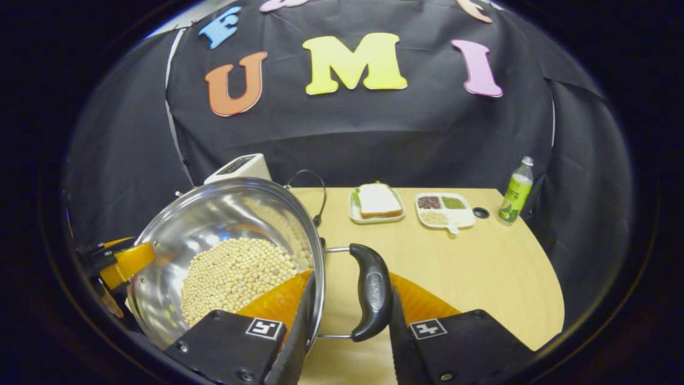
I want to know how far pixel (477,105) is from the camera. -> 21 in
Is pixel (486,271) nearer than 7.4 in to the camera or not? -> Nope
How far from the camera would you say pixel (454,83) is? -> 20 in
